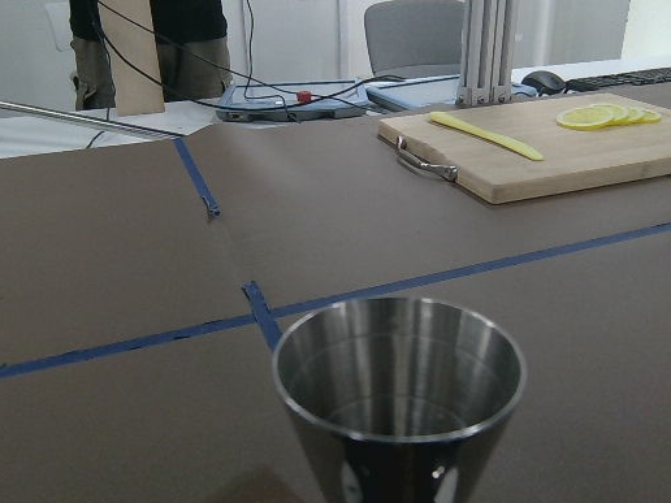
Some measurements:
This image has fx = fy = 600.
- Tell me: the surface at [359, 291] or the surface at [56, 376], which is nearer the camera?
(A) the surface at [359, 291]
(B) the surface at [56, 376]
- B
- distance camera the surface at [59, 423]
(A) 11 in
(B) 17 in
(C) 7 in
- A
- Of the surface at [290, 251] and the surface at [199, 355], which has the smaller depth?
(A) the surface at [199, 355]
(B) the surface at [290, 251]
- A
